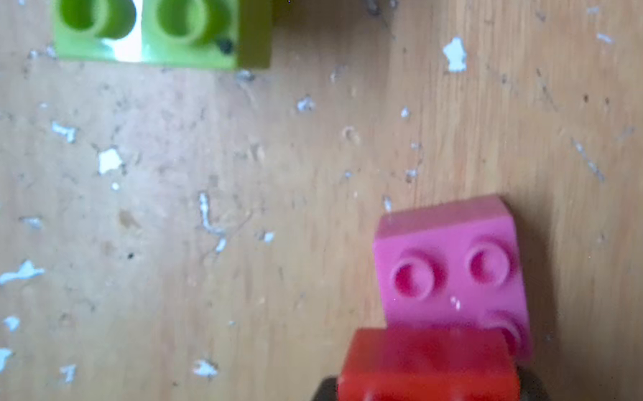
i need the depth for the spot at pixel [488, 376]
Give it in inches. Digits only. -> 3.1
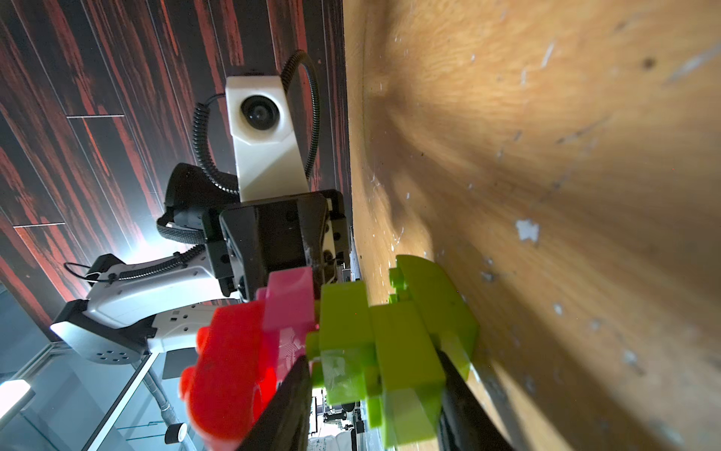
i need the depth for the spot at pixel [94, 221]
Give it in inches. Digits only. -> 28.1
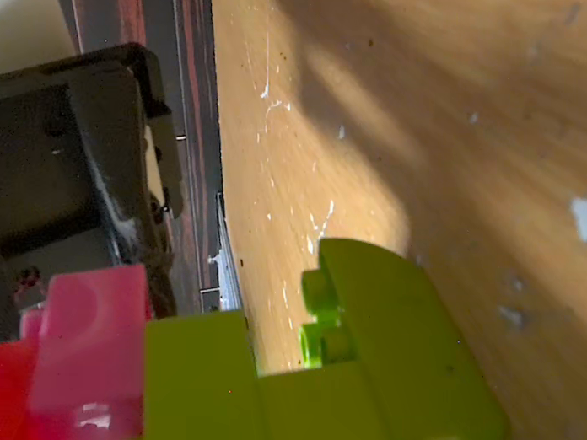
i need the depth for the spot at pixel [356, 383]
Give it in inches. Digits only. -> 3.6
